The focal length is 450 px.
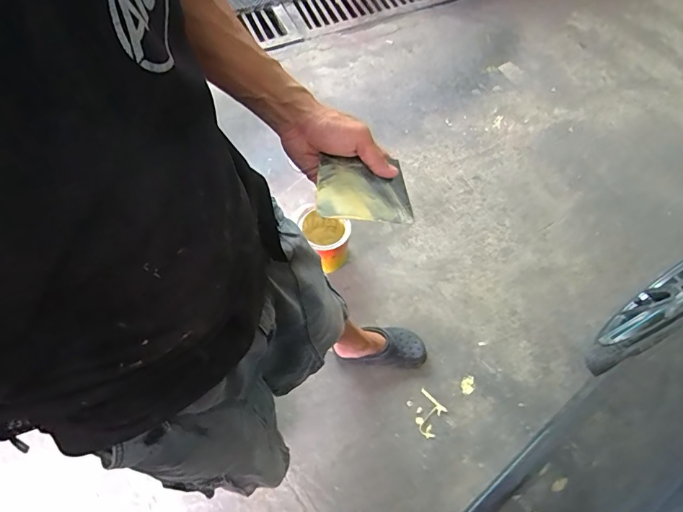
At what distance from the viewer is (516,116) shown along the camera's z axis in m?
1.72

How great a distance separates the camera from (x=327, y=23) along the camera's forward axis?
201.5 cm

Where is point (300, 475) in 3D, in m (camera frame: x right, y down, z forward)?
(-0.106, 0.564, 1.141)

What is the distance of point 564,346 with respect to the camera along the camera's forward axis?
132.8 centimetres

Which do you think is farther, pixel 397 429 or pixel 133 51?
pixel 397 429

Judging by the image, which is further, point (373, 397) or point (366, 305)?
point (366, 305)

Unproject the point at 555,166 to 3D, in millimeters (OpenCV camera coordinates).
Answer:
(755, -314, 1611)

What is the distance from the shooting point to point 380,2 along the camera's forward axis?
2.10 m

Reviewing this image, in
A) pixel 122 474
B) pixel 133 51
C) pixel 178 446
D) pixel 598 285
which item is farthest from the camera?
pixel 598 285

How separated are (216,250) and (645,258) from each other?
1.55m

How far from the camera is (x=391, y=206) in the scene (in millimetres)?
522

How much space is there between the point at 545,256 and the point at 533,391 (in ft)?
1.48

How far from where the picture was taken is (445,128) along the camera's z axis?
169.4 cm

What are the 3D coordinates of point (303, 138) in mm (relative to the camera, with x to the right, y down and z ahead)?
(-44, -133, 504)

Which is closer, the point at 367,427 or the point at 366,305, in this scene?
the point at 367,427

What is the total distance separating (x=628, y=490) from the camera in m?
1.21

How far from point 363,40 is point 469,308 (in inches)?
49.21

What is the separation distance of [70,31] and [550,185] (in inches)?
63.53

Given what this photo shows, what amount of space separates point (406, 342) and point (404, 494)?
379 mm

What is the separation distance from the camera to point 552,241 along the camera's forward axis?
59.20 inches

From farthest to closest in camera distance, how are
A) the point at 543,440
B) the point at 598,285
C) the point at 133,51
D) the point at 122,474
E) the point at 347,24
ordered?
1. the point at 347,24
2. the point at 598,285
3. the point at 543,440
4. the point at 122,474
5. the point at 133,51

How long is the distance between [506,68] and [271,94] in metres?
1.62

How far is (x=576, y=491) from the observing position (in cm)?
118.1
